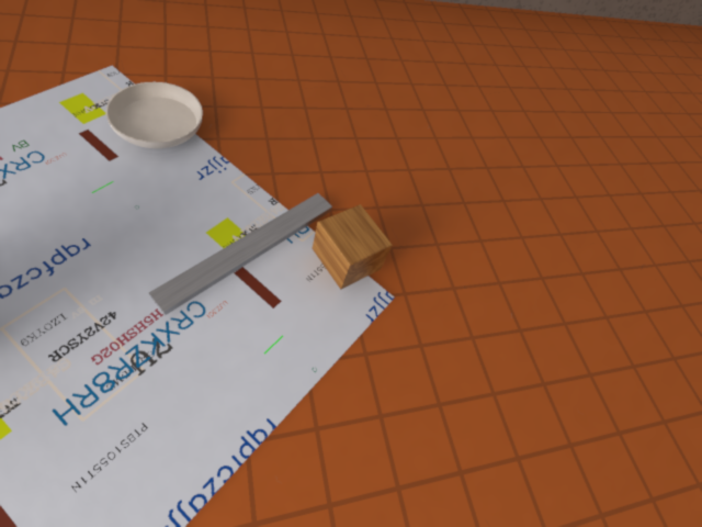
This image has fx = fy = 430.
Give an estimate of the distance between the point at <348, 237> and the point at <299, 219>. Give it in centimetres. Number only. 6.9
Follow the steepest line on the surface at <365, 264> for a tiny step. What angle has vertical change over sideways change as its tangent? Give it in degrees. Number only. 89
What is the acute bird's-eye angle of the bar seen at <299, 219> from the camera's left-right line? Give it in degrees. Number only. 44
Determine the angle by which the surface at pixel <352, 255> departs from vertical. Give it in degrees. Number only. 89
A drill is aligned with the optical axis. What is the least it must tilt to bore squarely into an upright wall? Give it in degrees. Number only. 56
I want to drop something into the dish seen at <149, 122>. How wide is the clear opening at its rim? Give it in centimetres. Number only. 8.8
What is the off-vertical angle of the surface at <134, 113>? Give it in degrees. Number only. 90
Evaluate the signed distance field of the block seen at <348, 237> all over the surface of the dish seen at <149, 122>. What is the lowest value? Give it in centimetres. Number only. 17.3
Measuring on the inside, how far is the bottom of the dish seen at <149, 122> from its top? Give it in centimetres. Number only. 1.4
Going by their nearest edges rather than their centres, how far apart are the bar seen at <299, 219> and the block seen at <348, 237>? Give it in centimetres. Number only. 2.3
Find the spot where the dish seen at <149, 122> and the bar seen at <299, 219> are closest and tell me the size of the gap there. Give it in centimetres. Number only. 12.7
